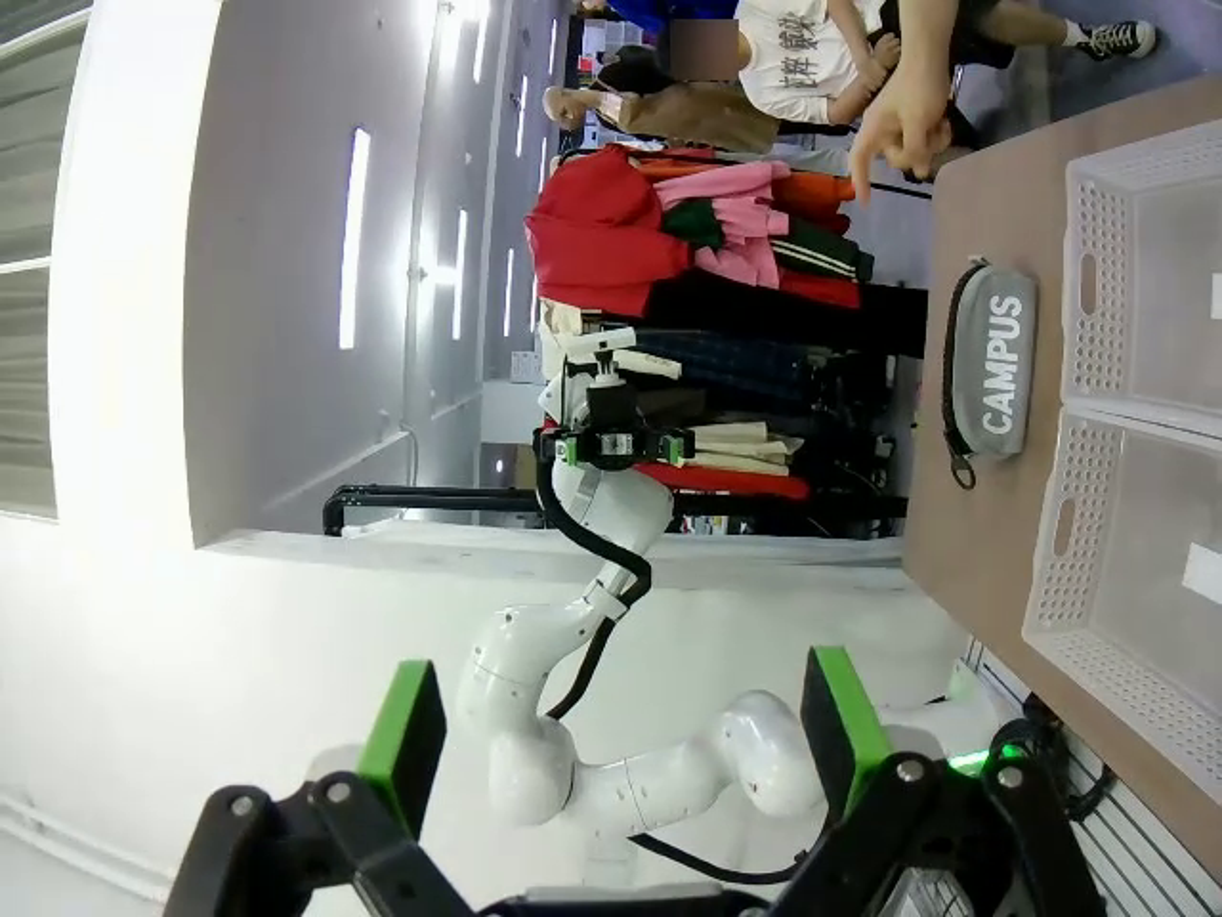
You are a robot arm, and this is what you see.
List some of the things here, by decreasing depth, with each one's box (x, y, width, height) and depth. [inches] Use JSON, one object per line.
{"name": "black clothing rack", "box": [323, 485, 584, 52], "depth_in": 87.0}
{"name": "red jacket", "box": [636, 464, 174, 37], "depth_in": 78.3}
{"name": "red jacket", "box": [525, 145, 168, 172], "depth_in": 69.4}
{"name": "pink hoodie", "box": [653, 160, 137, 128], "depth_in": 67.2}
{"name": "black sneaker", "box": [1077, 21, 80, 40], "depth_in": 43.8}
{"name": "white plastic basket", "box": [1023, 407, 199, 395], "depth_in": 18.9}
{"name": "white plastic basket", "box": [1062, 120, 160, 317], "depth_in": 18.1}

